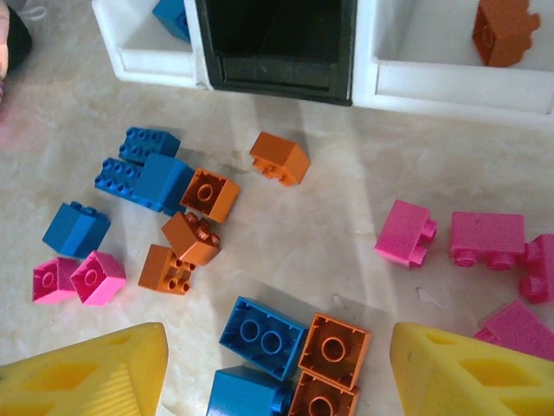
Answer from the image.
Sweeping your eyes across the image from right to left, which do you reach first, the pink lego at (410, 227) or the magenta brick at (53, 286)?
The pink lego
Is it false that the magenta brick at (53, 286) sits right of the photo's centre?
Yes
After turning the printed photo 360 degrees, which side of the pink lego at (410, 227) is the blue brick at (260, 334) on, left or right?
Left
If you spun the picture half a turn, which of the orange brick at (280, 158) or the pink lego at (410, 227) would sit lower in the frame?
The orange brick
